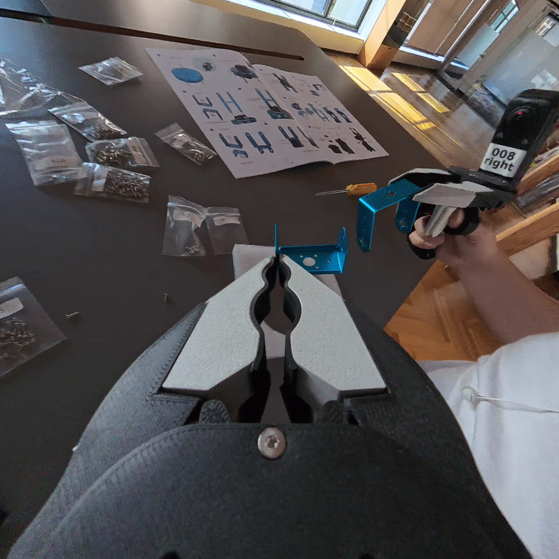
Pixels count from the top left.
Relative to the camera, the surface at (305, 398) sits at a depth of 7.4 cm.
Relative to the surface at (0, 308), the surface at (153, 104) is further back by 15.6 cm.
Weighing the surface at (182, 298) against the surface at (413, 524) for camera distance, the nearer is the surface at (413, 524).
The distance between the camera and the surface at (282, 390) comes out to 20.6 cm.
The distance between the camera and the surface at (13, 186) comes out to 19.9 cm.
